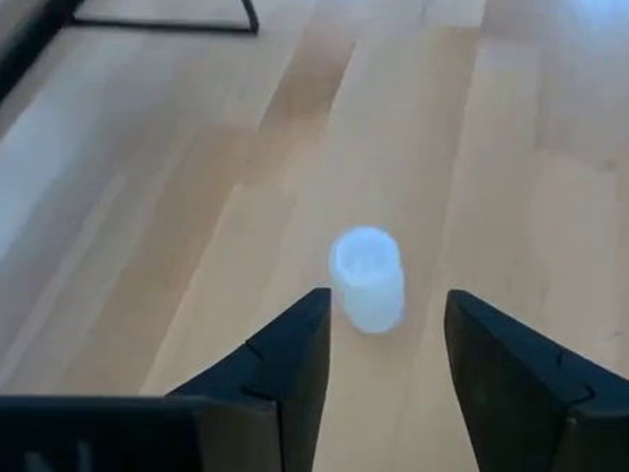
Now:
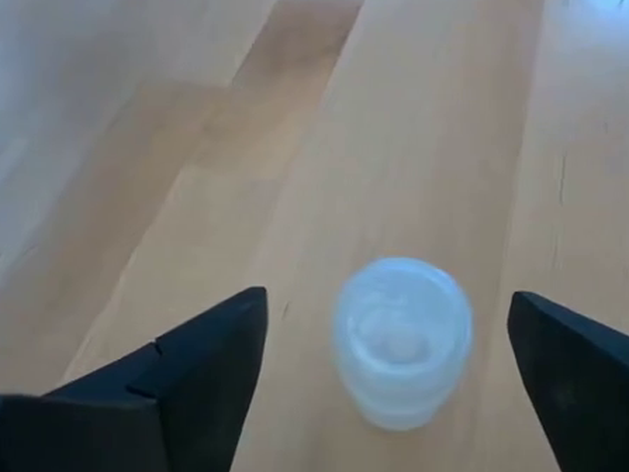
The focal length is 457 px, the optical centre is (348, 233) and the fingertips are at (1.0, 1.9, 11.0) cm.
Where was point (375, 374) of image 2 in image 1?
[351, 288]
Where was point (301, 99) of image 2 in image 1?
[308, 135]
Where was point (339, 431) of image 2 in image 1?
[341, 343]
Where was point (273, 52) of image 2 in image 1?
[287, 102]
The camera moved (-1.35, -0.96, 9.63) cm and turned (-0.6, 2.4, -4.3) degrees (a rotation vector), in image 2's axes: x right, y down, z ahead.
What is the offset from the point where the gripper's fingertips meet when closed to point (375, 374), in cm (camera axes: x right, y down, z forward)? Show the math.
Same point in image 1: (351, 288)
Lens distortion: small
Without the rotation = (351, 288) rotated by (0.6, -2.4, 4.3) degrees = (328, 283)
Shift in y = 283 − 374 = -91 px
Pixels from centre = 283 − 233 = 50 px
Depth = (focal length × move down − pixels from centre × move ahead) ÷ shift = (457 × (-0.96) − 50 × 9.63) ÷ (-91) = (-438.72 − 481.5) ÷ (-91) = -920.22 ÷ (-91) = 10.1 cm
Right of the camera = (x − centre x) × depth ÷ focal length = (375 − 348) × 10.1 ÷ 457 = 0.6 cm
Down from the camera = (y − centre y) × depth ÷ focal length = (374 − 233) × 10.1 ÷ 457 = 3.1 cm
From the fingertips = (right, down, depth) − fingertips = (0.6, 3.1, 10.1) − (1.0, 1.9, 11.0) = (-0.4, 1.2, -0.9) cm
Is that point where the fingertips would close? yes
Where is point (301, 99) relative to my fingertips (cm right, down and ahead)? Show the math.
Same point in image 1: (308, 135)
Lens distortion: small
Without the rotation = (308, 135) rotated by (0.6, -2.4, 4.3) degrees = (296, 126)
Shift in y = 126 − 99 = 27 px
Pixels from centre = 126 − 233 = -107 px
Depth = (focal length × move down − pixels from centre × move ahead) ÷ shift = (457 × (-0.96) − (-107) × 9.63) ÷ 27 = (-438.72 − (-1030.41)) ÷ 27 = 591.69 ÷ 27 = 21.9 cm
Right of the camera = (x − centre x) × depth ÷ focal length = (301 − 348) × 21.9 ÷ 457 = -2.3 cm
Down from the camera = (y − centre y) × depth ÷ focal length = (99 − 233) × 21.9 ÷ 457 = -6.4 cm
From the fingertips = (right, down, depth) − fingertips = (-2.3, -6.4, 21.9) − (1.0, 1.9, 11.0) = (-3.3, -8.3, 10.9) cm
Is that point where the fingertips would close? no
